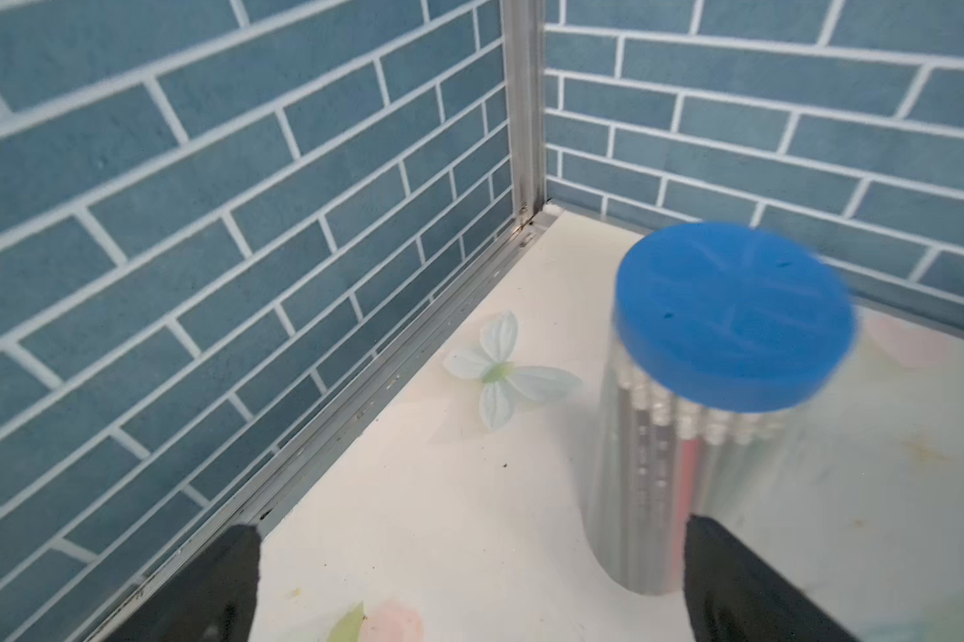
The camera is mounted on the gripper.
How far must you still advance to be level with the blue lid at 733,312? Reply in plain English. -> Moving straight along its axis, the tool tip reaches the level of the blue lid at 733,312 after 6.0 cm.
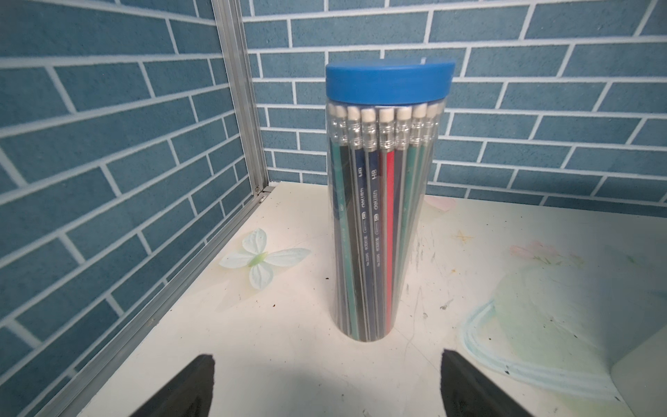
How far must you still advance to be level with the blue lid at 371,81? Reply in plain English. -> Moving straight along its axis, the tool tip reaches the level of the blue lid at 371,81 after 5.7 cm.
